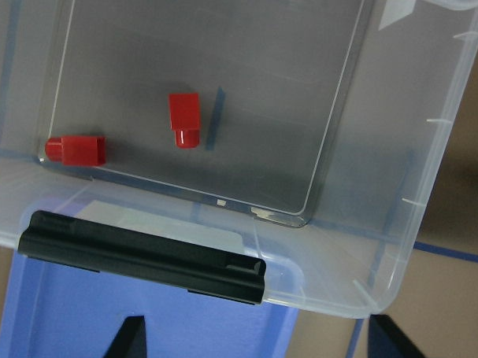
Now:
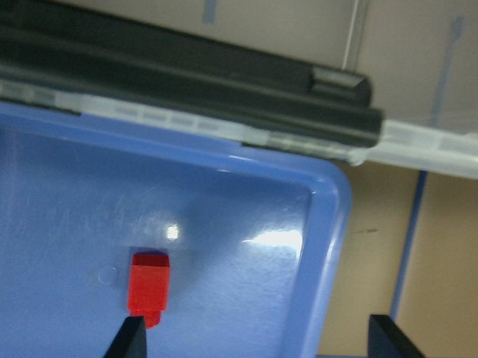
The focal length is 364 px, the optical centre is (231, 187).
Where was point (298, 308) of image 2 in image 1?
[264, 356]
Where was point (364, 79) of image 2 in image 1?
[262, 260]
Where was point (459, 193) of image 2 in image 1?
[408, 280]
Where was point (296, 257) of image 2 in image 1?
[266, 318]
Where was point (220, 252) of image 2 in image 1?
[208, 310]
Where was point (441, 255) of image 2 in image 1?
hidden
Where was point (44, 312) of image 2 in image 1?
[86, 338]
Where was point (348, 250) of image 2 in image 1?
[309, 317]
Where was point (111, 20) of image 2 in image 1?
[118, 230]
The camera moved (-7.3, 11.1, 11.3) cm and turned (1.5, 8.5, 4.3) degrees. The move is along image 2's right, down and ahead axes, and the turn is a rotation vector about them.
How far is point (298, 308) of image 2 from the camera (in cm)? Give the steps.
Match in image 1: (264, 356)
Lens distortion: small
With the camera's turn undone = (264, 356) rotated by (-1.5, -8.5, -4.3) degrees = (223, 366)
Disparity in x = 223 - 298 = -75 px
Pixels from centre = 223 - 231 = -8 px
Depth = (focal length * move right - pixels from centre * move ahead) / disparity = (364 * (-7.3) - (-8) * 11.3) / (-75) = (-2657.2 - (-90.4)) / (-75) = -2566.8 / (-75) = 34.2 cm
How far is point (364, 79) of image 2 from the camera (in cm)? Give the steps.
Match in image 1: (262, 260)
Lens distortion: small
With the camera's turn undone = (262, 260) rotated by (-1.5, -8.5, -4.3) degrees = (214, 269)
Disparity in y = 269 - 79 = 190 px
Pixels from centre = 269 - 187 = 82 px
Depth = (focal length * move down - pixels from centre * move ahead) / disparity = (364 * 11.1 - 82 * 11.3) / 190 = (4040.4 - 926.6) / 190 = 3113.8 / 190 = 16.4 cm
